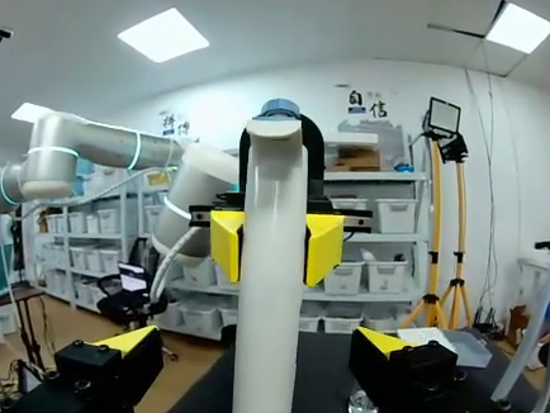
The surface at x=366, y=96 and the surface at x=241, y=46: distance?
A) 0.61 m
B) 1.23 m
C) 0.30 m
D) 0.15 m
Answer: B)
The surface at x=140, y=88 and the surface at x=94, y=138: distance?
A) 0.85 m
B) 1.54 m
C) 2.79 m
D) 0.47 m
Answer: C)
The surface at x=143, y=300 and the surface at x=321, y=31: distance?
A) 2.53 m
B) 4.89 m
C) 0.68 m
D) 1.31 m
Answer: A)
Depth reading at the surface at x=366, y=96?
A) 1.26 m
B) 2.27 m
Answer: B)
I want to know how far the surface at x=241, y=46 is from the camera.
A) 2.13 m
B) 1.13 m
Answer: A)
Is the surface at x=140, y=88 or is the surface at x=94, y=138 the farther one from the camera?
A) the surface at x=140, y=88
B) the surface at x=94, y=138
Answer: A)
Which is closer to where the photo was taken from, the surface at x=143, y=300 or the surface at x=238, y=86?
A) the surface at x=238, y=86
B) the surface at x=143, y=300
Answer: B)
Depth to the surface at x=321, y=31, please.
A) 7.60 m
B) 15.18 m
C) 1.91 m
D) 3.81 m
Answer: C)
